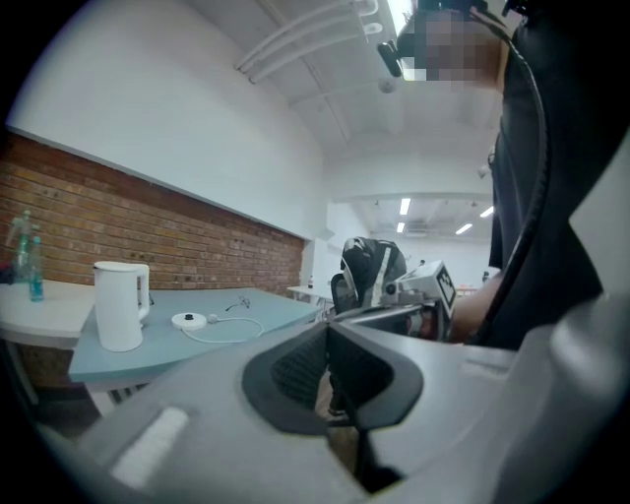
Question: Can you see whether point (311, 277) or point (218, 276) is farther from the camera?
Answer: Point (311, 277)

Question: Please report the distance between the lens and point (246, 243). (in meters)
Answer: ~1.32 m

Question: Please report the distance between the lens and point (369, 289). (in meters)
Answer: ~0.75 m

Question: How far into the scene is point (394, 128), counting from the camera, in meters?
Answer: ~1.79 m

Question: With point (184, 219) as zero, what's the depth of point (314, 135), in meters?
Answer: ~1.24 m

